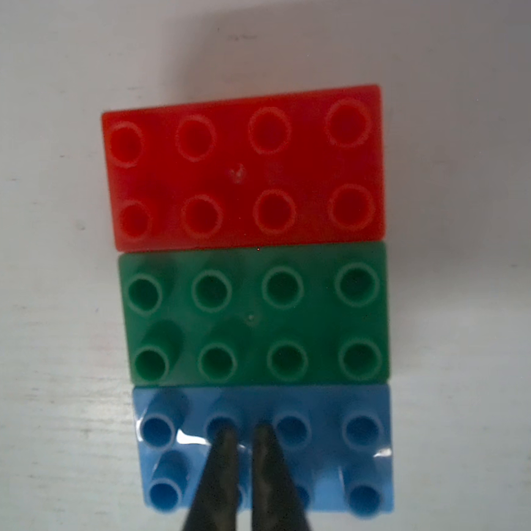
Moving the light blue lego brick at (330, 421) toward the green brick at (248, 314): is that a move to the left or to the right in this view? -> left
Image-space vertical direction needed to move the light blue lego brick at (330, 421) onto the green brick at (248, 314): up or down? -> up
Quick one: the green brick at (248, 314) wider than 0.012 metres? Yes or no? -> yes
